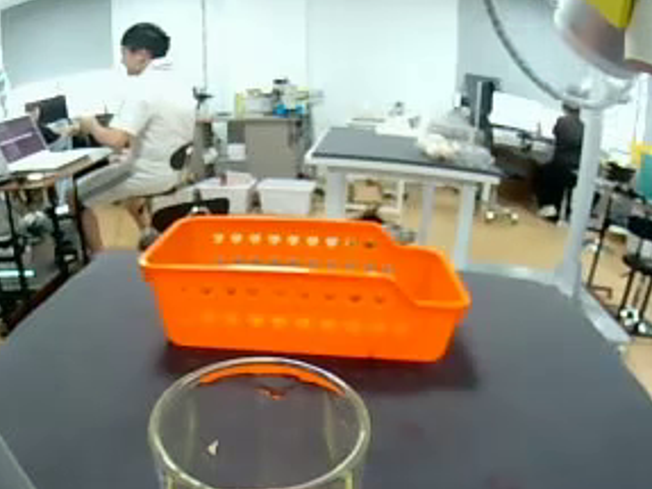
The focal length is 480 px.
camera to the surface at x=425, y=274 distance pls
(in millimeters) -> The depth is 528mm.
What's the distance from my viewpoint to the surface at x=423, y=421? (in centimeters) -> Its depth is about 35.4cm.
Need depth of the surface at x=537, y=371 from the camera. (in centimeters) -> Looks like 43.8cm.
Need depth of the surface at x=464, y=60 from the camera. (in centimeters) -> That's 490.3cm.
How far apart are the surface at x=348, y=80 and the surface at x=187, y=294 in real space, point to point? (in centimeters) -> 491.9cm
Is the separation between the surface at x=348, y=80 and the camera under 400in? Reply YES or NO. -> YES.
